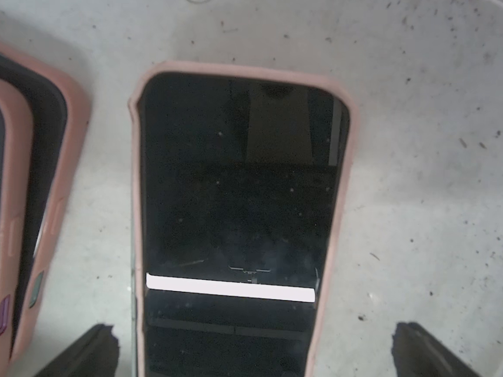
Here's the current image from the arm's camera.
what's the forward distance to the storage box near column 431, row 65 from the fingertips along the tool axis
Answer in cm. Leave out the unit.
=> 5.0
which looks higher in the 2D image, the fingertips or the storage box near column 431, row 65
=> the storage box near column 431, row 65
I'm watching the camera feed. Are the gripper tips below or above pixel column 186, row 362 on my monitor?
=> above
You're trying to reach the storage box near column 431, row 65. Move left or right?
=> right
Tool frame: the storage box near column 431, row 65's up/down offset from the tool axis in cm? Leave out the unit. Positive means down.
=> -6.8
